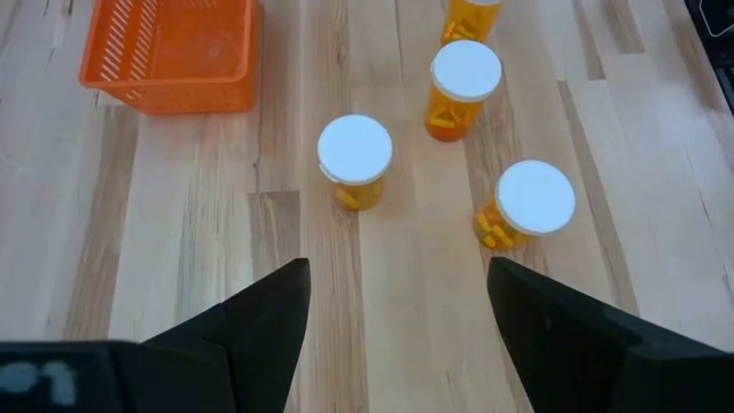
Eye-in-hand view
Say the depth of pixel (358, 238). Answer: 27.3 cm
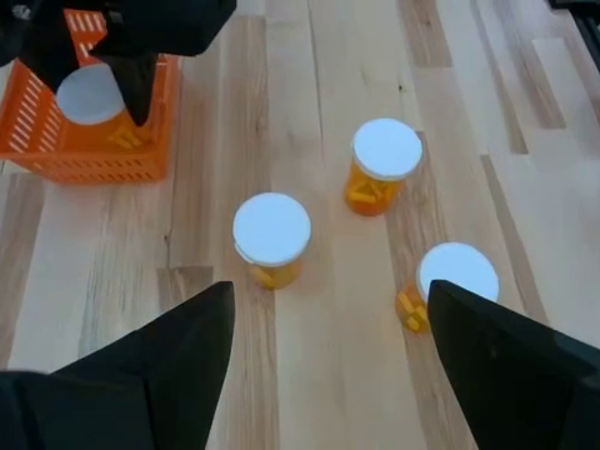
Say the depth of pixel (560, 91). Answer: 37.5 cm
